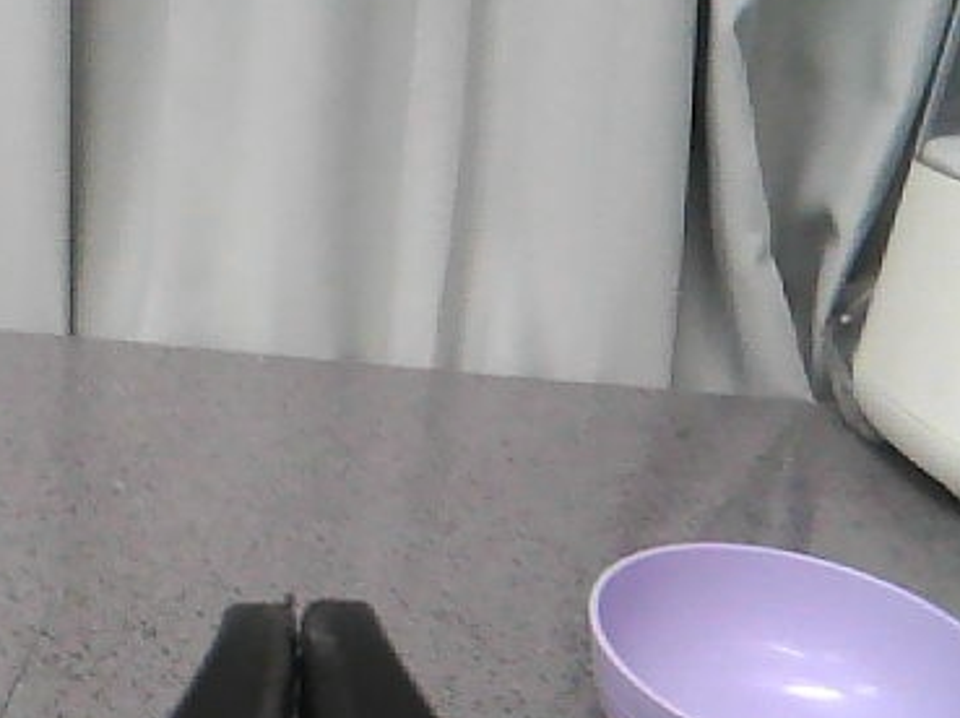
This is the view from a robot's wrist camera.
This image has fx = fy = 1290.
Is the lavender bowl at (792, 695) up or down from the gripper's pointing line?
down
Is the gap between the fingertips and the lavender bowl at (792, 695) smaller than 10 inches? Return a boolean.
false
